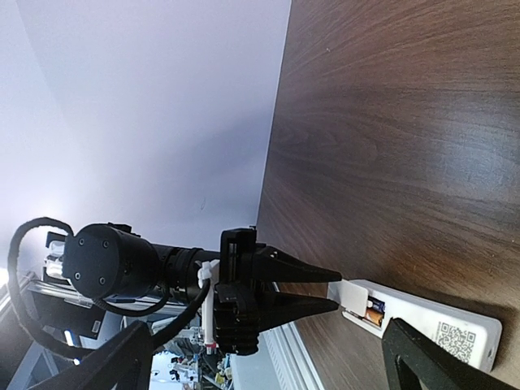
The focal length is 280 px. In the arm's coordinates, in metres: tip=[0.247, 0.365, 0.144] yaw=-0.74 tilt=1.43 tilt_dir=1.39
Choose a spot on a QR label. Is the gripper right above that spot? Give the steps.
QR label: pixel (456, 340)
Going straight down, the gripper lands at: (460, 317)
Error right in the picture ~ -0.005 m
Error up in the picture ~ -0.013 m
Picture right, in the arm's axes = (cos(yaw), sin(yaw)) = (cos(-0.74), sin(-0.74)) = (0.738, -0.674)
Picture up, in the arm's axes = (-sin(yaw), cos(yaw)) = (0.674, 0.738)
Move = error right * picture right + error up * picture up = -0.005 * (0.738, -0.674) + (-0.013) * (0.674, 0.738) = (-0.012, -0.006) m
Target = tip + move = (0.247, 0.365) + (-0.012, -0.006) = (0.235, 0.359) m
Distance to move = sqrt((-0.012)**2 + (-0.006)**2) = 0.013 m
Lined up (within 0.02 m)? 0.013 < 0.02, so yes
